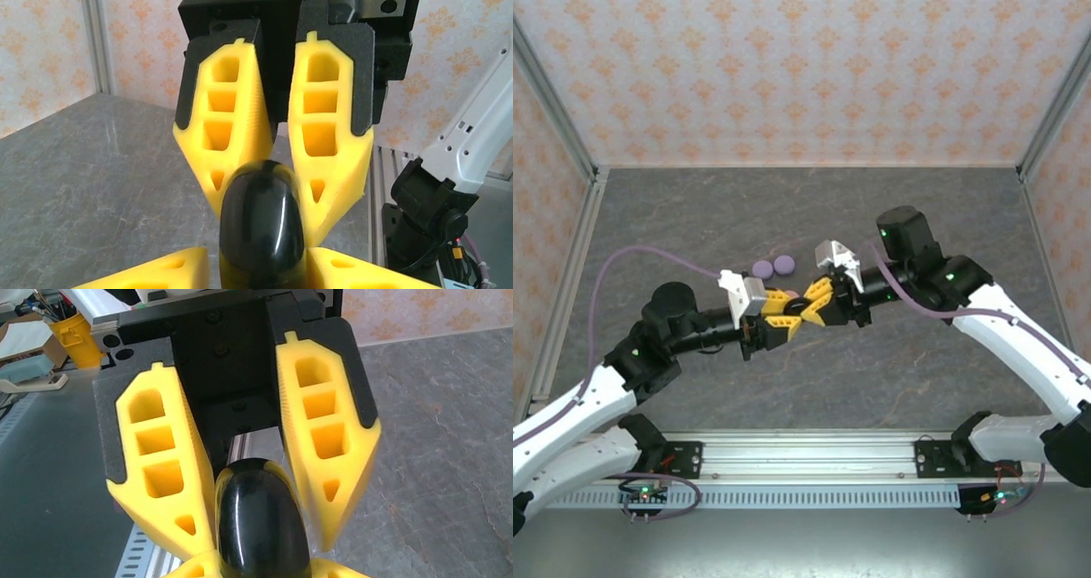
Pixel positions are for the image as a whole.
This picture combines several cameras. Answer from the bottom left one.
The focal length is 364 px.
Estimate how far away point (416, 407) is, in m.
0.518
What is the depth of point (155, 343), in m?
0.120
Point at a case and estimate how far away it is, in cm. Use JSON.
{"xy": [261, 520], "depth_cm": 7.6}
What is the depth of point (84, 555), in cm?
45.8
